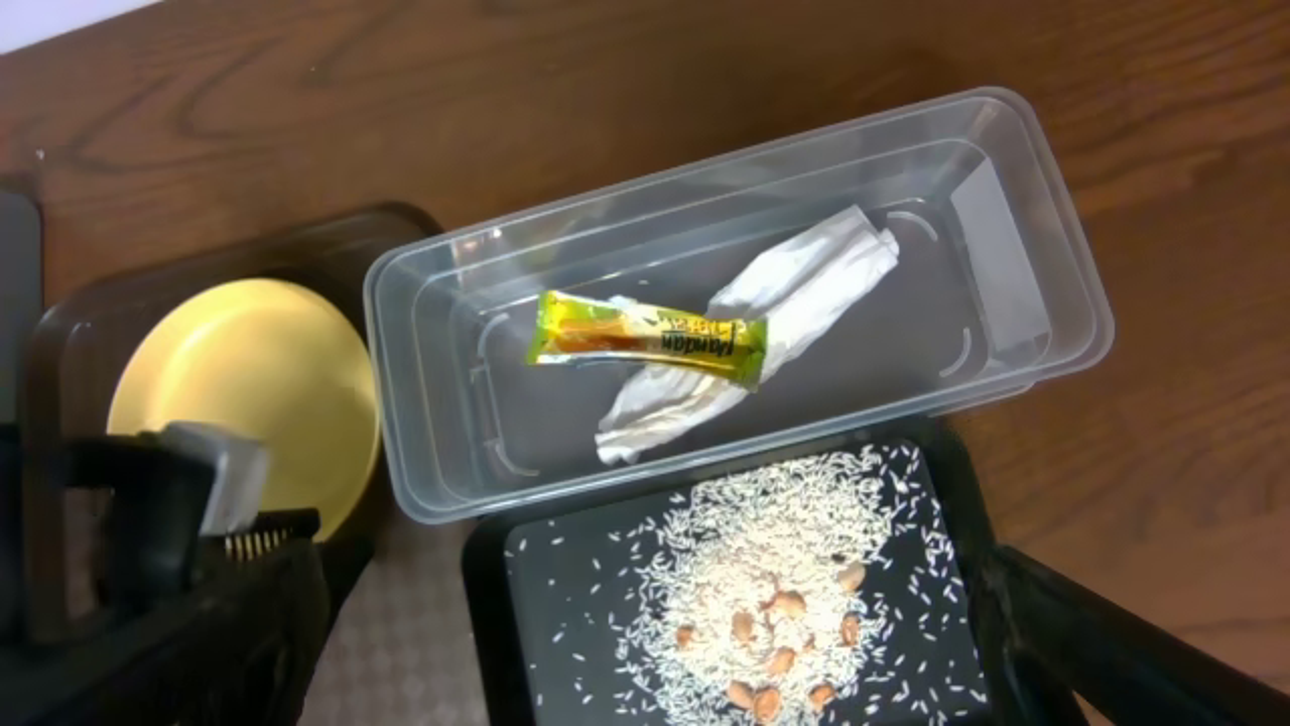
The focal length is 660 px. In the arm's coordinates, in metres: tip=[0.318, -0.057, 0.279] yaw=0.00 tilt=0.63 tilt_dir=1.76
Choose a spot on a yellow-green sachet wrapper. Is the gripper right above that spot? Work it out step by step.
Yellow-green sachet wrapper: at (593, 331)
Where the gripper would land: (711, 517)
Offset right in the picture ≈ -0.064 m
Offset up in the picture ≈ 0.103 m
Picture right, in the arm's axes = (cos(yaw), sin(yaw)) = (cos(0.00), sin(0.00)) = (1.000, 0.000)
Picture up, in the arm's axes = (-sin(yaw), cos(yaw)) = (0.000, 1.000)
Move = offset right · picture right + offset up · picture up = -0.064 · (1.000, 0.000) + 0.103 · (0.000, 1.000) = (-0.064, 0.103) m
Goal = tip + move = (0.318, -0.057) + (-0.064, 0.103) = (0.254, 0.046) m
Length of the move = √((-0.064)² + 0.103²) = 0.121 m
Lined up (within 0.02 m)? 0.121 ≥ 0.02, so no
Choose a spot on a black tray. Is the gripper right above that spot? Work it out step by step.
Black tray: at (527, 608)
Where the gripper would land: (711, 517)
Offset right in the picture ≈ -0.107 m
Offset up in the picture ≈ -0.053 m
Picture right, in the arm's axes = (cos(yaw), sin(yaw)) = (cos(0.00), sin(0.00)) = (1.000, 0.000)
Picture up, in the arm's axes = (-sin(yaw), cos(yaw)) = (0.000, 1.000)
Move = offset right · picture right + offset up · picture up = -0.107 · (1.000, 0.000) + (-0.053) · (0.000, 1.000) = (-0.107, -0.053) m
Goal = tip + move = (0.318, -0.057) + (-0.107, -0.053) = (0.211, -0.110) m
Length of the move = √((-0.107)² + (-0.053)²) = 0.119 m
Lined up (within 0.02 m)? 0.119 ≥ 0.02, so no
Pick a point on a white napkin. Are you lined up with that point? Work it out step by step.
White napkin: at (809, 279)
Where the gripper would land: (711, 517)
Offset right in the picture ≈ 0.057 m
Offset up in the picture ≈ 0.130 m
Picture right, in the arm's axes = (cos(yaw), sin(yaw)) = (cos(0.00), sin(0.00)) = (1.000, 0.000)
Picture up, in the arm's axes = (-sin(yaw), cos(yaw)) = (0.000, 1.000)
Move = offset right · picture right + offset up · picture up = 0.057 · (1.000, 0.000) + 0.130 · (0.000, 1.000) = (0.057, 0.130) m
Goal = tip + move = (0.318, -0.057) + (0.057, 0.130) = (0.375, 0.073) m
Length of the move = √(0.057² + 0.130²) = 0.142 m
Lined up (within 0.02 m)? 0.142 ≥ 0.02, so no
